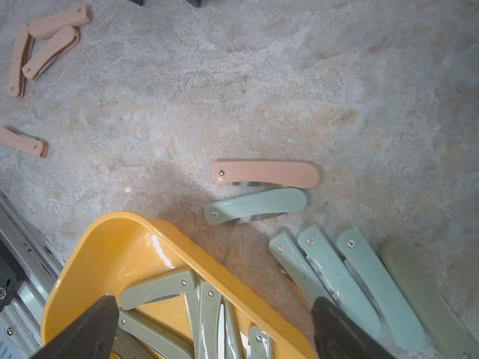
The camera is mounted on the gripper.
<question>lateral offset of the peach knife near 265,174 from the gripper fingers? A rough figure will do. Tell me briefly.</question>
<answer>Around 2 in to the right.</answer>
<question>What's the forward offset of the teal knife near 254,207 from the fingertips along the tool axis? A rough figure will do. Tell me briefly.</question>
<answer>The teal knife near 254,207: 4 in.</answer>
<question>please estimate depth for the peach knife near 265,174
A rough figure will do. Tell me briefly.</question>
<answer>8 in or so.</answer>
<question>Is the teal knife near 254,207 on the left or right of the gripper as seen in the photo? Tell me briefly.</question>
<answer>I'd say right.</answer>
